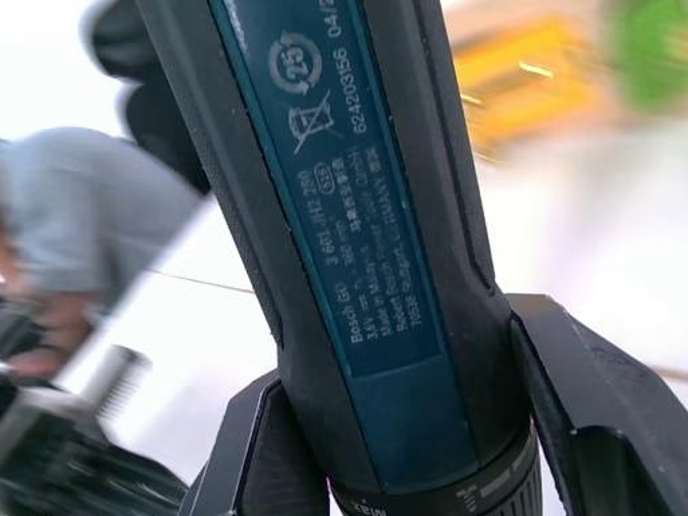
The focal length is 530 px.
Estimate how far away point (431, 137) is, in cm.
6.0
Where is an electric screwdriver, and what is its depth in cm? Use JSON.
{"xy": [323, 110], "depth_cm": 5.8}
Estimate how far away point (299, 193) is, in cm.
6.0
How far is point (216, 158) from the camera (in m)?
0.062
